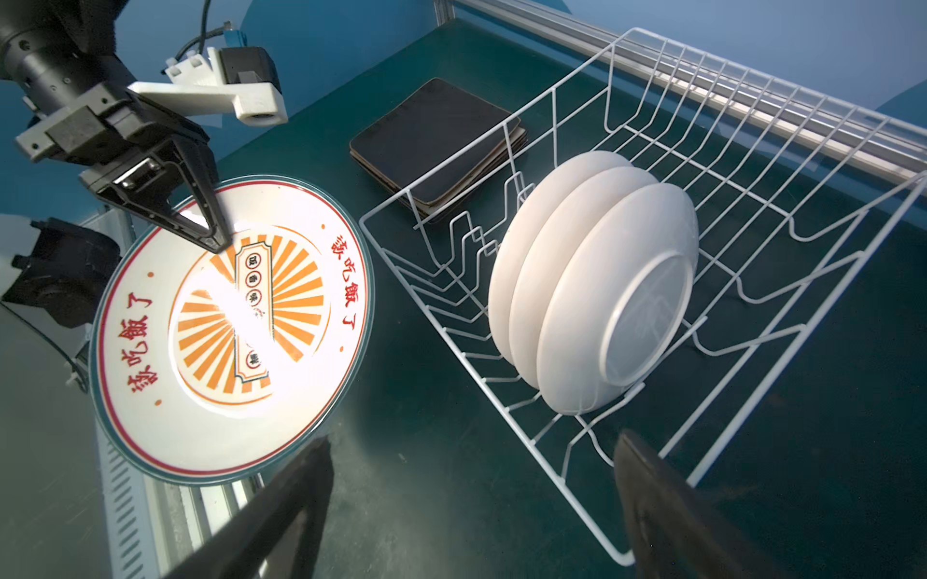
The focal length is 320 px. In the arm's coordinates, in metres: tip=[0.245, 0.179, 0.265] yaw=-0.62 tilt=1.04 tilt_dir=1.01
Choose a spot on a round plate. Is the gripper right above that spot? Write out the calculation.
Round plate: at (230, 342)
Going straight down, the gripper lands at: (495, 484)
Error right in the image ≈ -0.187 m
Error up in the image ≈ 0.078 m
Image right, in the arm's axes = (cos(yaw), sin(yaw)) = (cos(-0.62), sin(-0.62)) = (0.814, -0.581)
Image up, in the arm's axes = (-sin(yaw), cos(yaw)) = (0.581, 0.814)
Move = error right × image right + error up × image up = -0.187 × (0.814, -0.581) + 0.078 × (0.581, 0.814) = (-0.107, 0.172) m
Target = tip + move = (0.245, 0.179) + (-0.107, 0.172) = (0.138, 0.351) m
Length of the move = √((-0.107)² + 0.172²) = 0.203 m
Lined up (within 0.02 m)? 0.203 ≥ 0.02, so no
